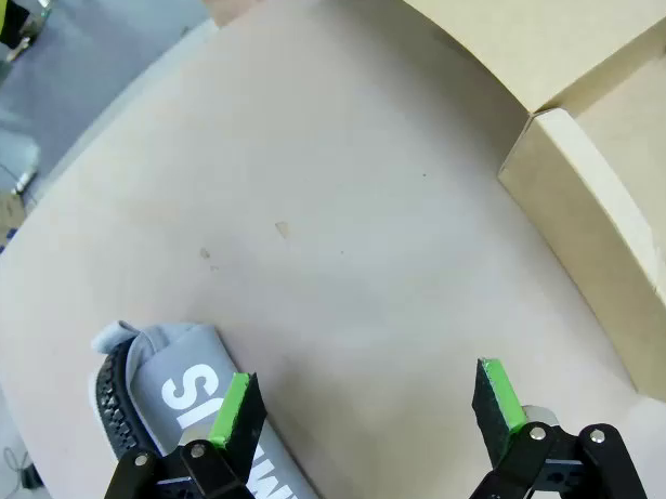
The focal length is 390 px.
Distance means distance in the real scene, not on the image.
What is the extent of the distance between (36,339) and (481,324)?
38.5 centimetres

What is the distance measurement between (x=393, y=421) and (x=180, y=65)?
332 millimetres

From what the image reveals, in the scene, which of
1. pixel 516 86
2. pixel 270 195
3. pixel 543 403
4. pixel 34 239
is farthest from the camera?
pixel 34 239

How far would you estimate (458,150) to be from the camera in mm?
246

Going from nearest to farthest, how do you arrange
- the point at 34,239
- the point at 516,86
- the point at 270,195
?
the point at 516,86, the point at 270,195, the point at 34,239

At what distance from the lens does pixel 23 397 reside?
291mm

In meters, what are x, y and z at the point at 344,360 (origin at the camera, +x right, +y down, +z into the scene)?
(0.007, 0.070, 0.241)

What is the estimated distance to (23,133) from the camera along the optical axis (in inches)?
60.56

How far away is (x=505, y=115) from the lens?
0.798 feet

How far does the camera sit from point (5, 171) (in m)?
1.521

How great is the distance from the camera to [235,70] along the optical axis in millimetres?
292

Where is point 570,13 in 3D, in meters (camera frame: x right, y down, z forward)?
(0.129, -0.130, 0.159)

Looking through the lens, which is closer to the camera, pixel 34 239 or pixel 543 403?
pixel 543 403

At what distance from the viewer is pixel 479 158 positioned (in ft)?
0.796

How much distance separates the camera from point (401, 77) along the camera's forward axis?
0.860ft

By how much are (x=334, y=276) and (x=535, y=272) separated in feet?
0.424

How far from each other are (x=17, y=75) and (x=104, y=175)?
235.9 cm

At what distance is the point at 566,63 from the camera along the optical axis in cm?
15.4

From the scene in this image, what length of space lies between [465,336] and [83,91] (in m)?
1.896

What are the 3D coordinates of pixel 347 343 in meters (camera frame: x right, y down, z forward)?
(0.009, 0.059, 0.242)

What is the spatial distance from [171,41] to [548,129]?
5.341 feet

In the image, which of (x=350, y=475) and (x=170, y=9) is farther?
(x=170, y=9)
